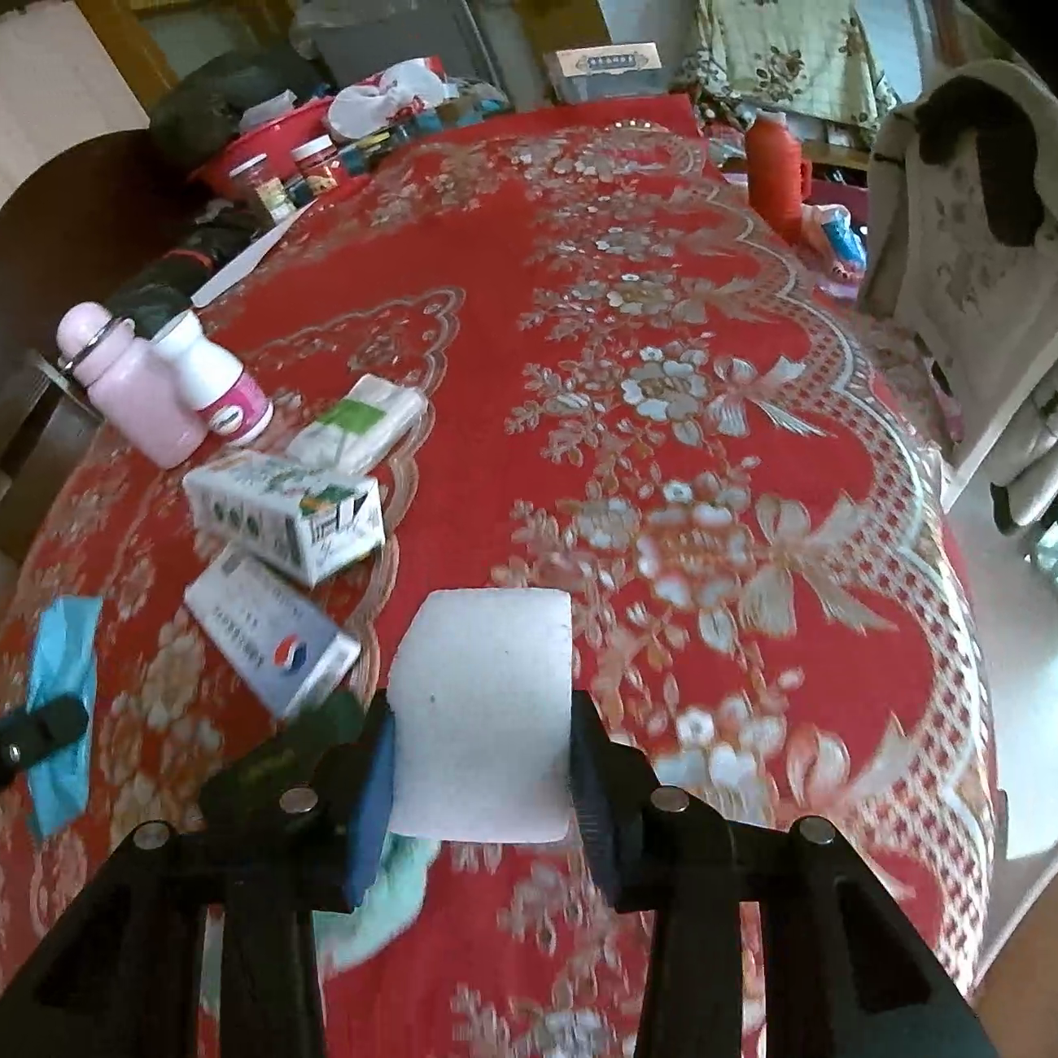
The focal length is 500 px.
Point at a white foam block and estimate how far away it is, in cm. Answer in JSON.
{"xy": [481, 716], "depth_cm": 10.2}
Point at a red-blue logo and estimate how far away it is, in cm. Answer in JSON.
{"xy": [290, 655], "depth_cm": 20.3}
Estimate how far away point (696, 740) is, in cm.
15.5
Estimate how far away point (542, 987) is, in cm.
12.6
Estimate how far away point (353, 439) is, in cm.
26.1
